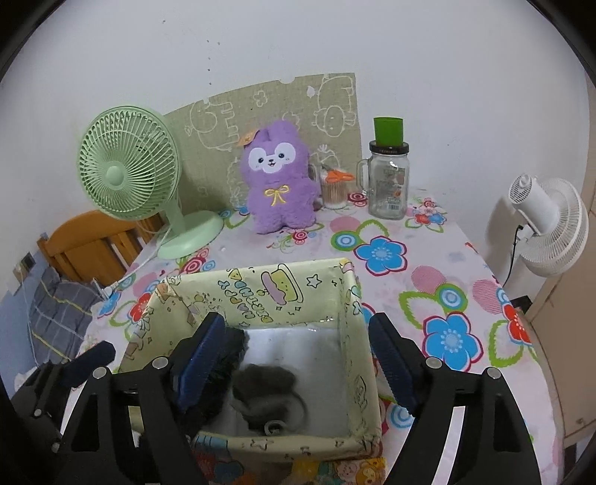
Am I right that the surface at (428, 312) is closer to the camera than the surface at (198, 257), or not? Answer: Yes
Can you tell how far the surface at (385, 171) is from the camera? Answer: 36cm
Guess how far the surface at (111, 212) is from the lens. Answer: 32cm
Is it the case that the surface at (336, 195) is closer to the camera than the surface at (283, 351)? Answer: No
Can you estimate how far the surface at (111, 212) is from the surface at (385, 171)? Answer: 51cm
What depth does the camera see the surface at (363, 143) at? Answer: 45cm
